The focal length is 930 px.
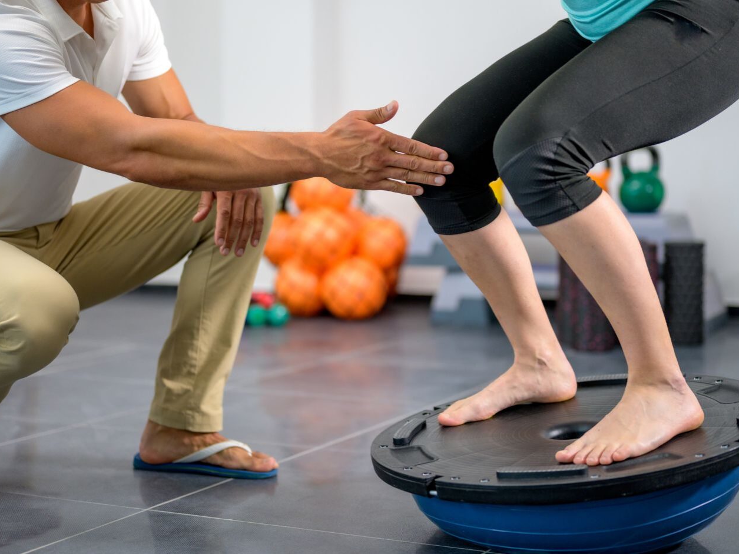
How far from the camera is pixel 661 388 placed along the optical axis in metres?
1.36

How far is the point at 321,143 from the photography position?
56.7 inches

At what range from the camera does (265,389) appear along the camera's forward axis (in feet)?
9.03

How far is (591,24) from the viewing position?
4.72 feet

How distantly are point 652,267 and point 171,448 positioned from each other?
2033 mm

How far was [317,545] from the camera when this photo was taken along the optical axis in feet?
4.83

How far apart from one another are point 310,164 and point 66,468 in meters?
0.93

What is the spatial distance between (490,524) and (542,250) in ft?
9.78

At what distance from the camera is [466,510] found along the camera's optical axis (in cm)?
133

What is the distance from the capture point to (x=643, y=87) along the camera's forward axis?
1304 millimetres

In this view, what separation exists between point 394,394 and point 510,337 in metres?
1.04

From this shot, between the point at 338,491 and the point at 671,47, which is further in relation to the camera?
the point at 338,491

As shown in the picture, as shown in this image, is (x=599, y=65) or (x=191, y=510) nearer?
(x=599, y=65)

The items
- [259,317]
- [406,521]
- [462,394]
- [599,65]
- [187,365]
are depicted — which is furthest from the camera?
[259,317]

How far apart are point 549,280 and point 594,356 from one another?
73 cm

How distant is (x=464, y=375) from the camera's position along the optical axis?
114 inches

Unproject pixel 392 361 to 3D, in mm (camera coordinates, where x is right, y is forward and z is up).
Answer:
(78, 3178, -287)

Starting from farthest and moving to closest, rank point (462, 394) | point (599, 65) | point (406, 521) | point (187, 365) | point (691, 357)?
point (691, 357)
point (462, 394)
point (187, 365)
point (406, 521)
point (599, 65)

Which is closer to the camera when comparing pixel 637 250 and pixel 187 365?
pixel 637 250

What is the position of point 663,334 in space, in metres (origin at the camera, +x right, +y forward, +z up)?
(0.42, 1.34, -0.08)

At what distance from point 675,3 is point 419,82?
332 cm

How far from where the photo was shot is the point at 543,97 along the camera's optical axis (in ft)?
4.32

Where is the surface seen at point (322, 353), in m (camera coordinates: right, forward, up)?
(-0.17, 3.38, -0.28)
